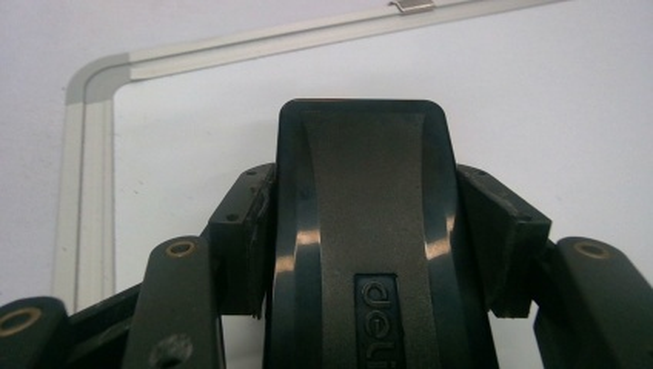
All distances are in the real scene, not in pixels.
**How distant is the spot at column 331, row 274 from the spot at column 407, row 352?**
My estimate is 21mm.

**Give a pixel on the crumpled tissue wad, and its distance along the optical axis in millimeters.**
I don't see any crumpled tissue wad in this image.

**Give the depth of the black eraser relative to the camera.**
It's about 82mm away.

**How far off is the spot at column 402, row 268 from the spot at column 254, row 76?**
111mm or so.

